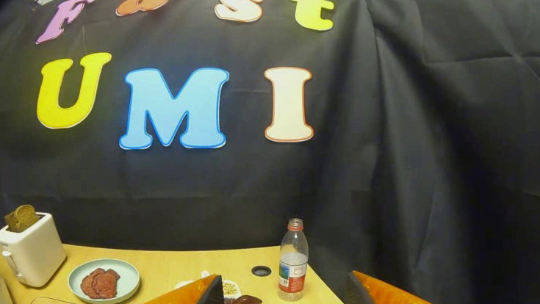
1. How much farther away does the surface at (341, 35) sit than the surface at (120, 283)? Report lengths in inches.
Approximately 15.4 inches
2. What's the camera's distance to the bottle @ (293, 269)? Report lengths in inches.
Approximately 15.6 inches
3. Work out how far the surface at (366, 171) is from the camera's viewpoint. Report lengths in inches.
Approximately 27.8 inches
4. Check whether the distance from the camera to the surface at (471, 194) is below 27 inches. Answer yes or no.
Yes
